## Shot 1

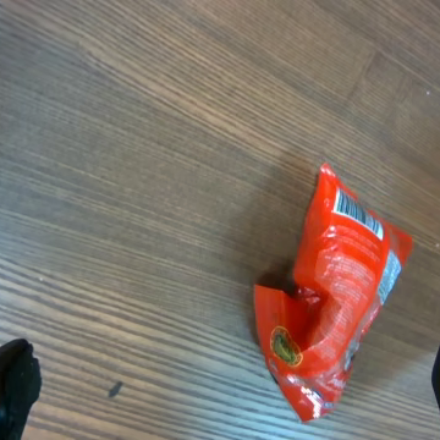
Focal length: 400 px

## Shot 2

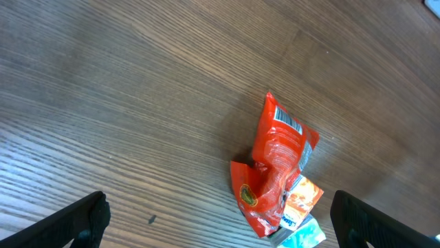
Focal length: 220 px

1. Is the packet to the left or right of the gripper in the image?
right
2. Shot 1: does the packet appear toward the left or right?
right
